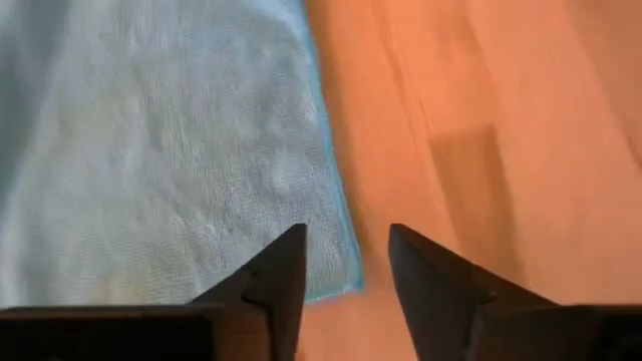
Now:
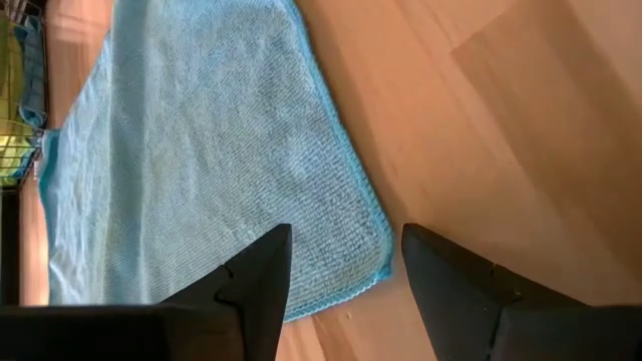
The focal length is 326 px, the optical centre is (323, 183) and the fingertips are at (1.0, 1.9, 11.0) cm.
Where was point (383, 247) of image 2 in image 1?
[352, 265]
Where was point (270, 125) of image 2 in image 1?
[258, 133]
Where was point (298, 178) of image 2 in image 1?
[279, 190]
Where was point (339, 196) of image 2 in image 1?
[318, 216]
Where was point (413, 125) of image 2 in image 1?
[391, 186]
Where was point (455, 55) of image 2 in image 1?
[430, 143]
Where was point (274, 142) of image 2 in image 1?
[259, 150]
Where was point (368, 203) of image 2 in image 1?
[344, 228]
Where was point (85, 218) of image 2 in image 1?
out of view
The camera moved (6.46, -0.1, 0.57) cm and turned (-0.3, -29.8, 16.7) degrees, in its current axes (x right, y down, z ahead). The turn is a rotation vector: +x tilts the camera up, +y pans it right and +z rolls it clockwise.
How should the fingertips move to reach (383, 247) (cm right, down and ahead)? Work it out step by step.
Same point in image 1: (352, 265)
Lens distortion: small
With the camera's turn undone = (352, 265) rotated by (0.3, 29.8, -16.7) degrees = (578, 239)
Disparity in x = 578 - 383 = 195 px
Pixels from centre = 578 - 323 = 255 px
Depth = (focal length × move right - pixels from centre × move ahead) / disparity = (326 × 6.46 - 255 × 0.57) / 195 = (2105.96 - 145.35) / 195 = 1960.61 / 195 = 10.1 cm
Right of the camera = (x - centre x) × depth / focal length = (383 - 323) × 10.1 / 326 = 1.9 cm
Down from the camera = (y - centre y) × depth / focal length = (247 - 183) × 10.1 / 326 = 2.0 cm
Offset = (right, down, depth) - fingertips = (1.9, 2.0, 10.1) - (1.0, 1.9, 11.0) = (0.9, 0.1, -0.9) cm
Would the fingertips close on that exact spot? yes
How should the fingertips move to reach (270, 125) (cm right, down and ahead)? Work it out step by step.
Same point in image 1: (258, 133)
Lens distortion: small
With the camera's turn undone = (258, 133) rotated by (0.3, 29.8, -16.7) degrees = (417, 126)
Disparity in x = 417 - 270 = 147 px
Pixels from centre = 417 - 323 = 94 px
Depth = (focal length × move right - pixels from centre × move ahead) / disparity = (326 × 6.46 - 94 × 0.57) / 147 = (2105.96 - 53.58) / 147 = 2052.38 / 147 = 14.0 cm
Right of the camera = (x - centre x) × depth / focal length = (270 - 323) × 14.0 / 326 = -2.3 cm
Down from the camera = (y - centre y) × depth / focal length = (125 - 183) × 14.0 / 326 = -2.5 cm
Offset = (right, down, depth) - fingertips = (-2.3, -2.5, 14.0) - (1.0, 1.9, 11.0) = (-3.3, -4.4, 3.0) cm
Would the fingertips close on that exact spot? no
